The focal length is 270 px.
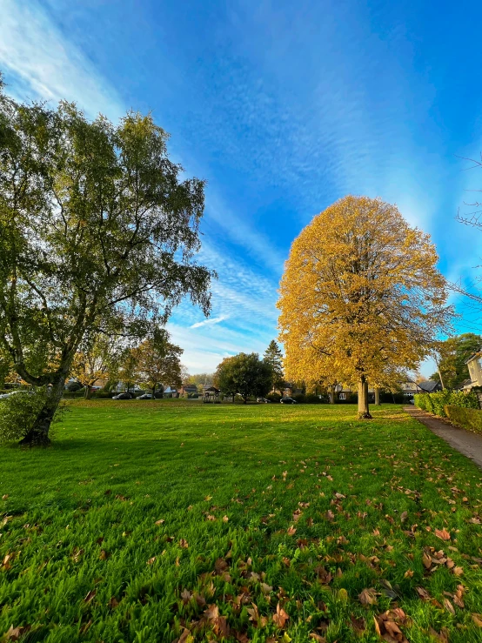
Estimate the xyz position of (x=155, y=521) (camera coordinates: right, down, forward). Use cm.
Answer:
(-138, 322, 439)

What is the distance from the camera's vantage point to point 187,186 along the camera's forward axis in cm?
1243

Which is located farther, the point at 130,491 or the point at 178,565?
the point at 130,491

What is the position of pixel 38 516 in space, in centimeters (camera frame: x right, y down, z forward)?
(-339, 326, 457)

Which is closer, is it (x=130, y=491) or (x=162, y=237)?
(x=130, y=491)

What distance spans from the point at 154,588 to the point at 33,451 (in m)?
8.80

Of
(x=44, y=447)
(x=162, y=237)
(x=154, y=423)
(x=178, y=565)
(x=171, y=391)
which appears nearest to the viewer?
(x=178, y=565)

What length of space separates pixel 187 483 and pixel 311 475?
310 centimetres

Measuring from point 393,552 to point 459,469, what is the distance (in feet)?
19.4

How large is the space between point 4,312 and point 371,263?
19.4 metres

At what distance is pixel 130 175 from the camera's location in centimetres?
1126

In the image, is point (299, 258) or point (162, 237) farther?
point (299, 258)

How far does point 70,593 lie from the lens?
9.29ft

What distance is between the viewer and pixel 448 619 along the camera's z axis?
2.61 meters

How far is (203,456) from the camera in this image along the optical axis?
8609 mm

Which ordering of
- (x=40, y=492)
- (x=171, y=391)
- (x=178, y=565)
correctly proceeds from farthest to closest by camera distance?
1. (x=171, y=391)
2. (x=40, y=492)
3. (x=178, y=565)

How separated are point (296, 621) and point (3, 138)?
14.5m

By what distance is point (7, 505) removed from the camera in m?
4.89

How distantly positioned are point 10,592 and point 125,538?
136 cm

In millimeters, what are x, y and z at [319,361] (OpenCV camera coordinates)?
(5126, 2606, 17781)

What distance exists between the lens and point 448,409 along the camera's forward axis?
19.6 metres

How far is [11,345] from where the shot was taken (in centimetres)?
953

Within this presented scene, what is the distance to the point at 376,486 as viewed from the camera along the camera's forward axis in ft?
20.0
